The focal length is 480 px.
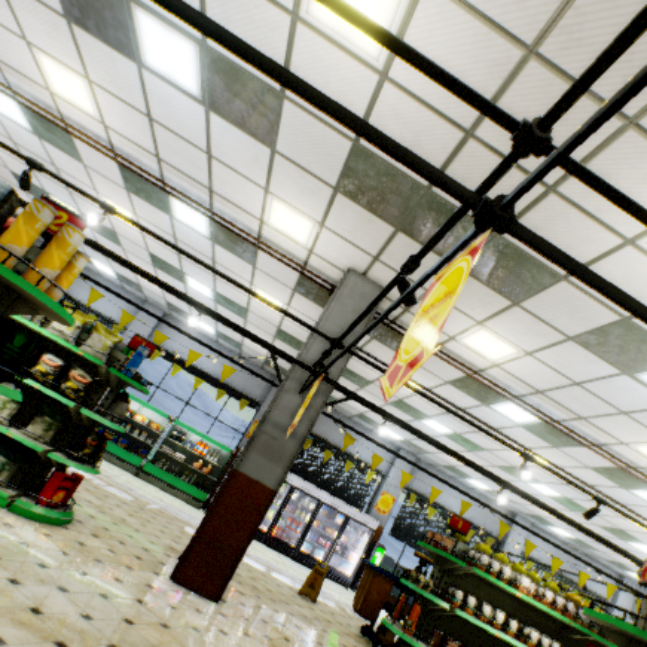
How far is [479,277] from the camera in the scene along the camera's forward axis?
19.7 ft

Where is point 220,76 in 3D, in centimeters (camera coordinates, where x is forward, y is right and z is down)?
(538, -107, -257)

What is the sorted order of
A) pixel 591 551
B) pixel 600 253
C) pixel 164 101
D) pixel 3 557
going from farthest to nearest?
pixel 591 551 → pixel 164 101 → pixel 600 253 → pixel 3 557

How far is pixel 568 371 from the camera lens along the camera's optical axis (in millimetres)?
6789

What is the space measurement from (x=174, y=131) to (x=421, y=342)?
5933 millimetres

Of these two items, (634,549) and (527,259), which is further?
(634,549)

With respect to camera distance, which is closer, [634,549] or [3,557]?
[3,557]

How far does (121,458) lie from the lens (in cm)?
1411

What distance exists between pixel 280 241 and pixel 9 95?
452 cm

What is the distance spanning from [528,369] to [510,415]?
7.50ft

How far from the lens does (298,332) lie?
448 inches

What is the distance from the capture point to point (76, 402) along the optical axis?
5851 mm

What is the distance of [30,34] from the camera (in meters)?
6.54

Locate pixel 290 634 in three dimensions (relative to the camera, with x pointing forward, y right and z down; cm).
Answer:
(610, -45, 426)

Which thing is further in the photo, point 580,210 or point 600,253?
point 600,253

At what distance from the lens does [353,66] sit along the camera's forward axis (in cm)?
441

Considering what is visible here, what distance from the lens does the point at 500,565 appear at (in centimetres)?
641

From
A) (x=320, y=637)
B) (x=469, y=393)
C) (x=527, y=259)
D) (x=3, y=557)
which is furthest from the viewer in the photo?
(x=469, y=393)

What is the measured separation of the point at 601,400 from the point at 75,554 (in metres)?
7.32

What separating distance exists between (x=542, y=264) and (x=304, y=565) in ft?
40.9

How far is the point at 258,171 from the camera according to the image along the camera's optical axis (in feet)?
21.4

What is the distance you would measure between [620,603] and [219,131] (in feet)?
68.6

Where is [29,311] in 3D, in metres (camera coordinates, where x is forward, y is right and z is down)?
(3.47, -2.09, -0.06)
